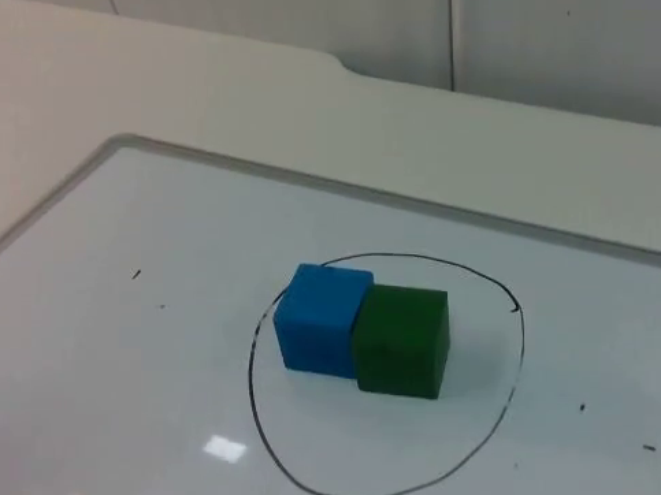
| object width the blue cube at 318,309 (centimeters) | 4.8 |
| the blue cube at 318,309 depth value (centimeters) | 50.0 |
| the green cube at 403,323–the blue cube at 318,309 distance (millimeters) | 54 |
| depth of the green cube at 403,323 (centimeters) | 48.7 |
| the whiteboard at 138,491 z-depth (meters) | 0.477 |
